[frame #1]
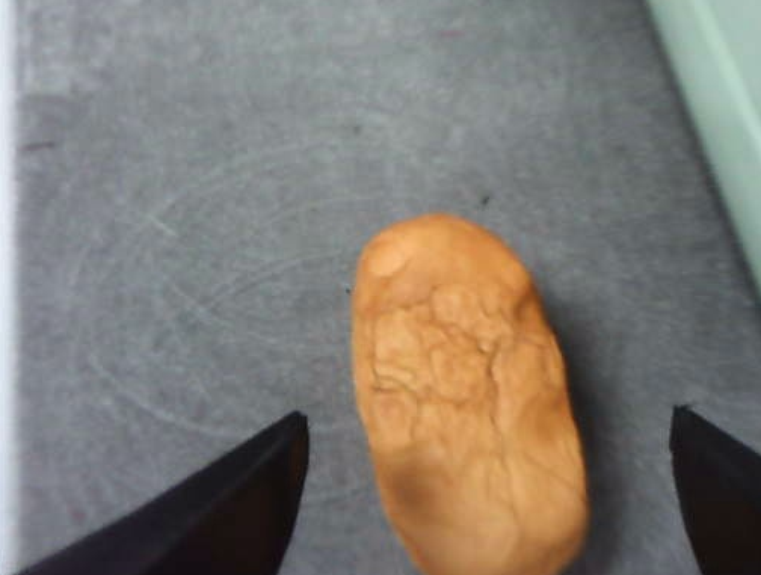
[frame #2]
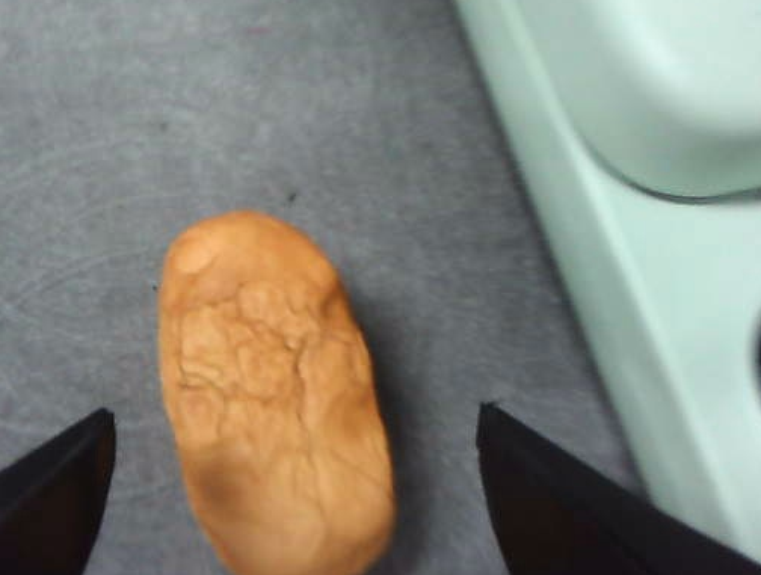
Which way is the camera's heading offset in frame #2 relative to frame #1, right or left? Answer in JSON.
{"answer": "right"}
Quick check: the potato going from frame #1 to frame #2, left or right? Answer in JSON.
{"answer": "left"}
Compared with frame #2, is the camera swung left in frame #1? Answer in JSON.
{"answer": "yes"}
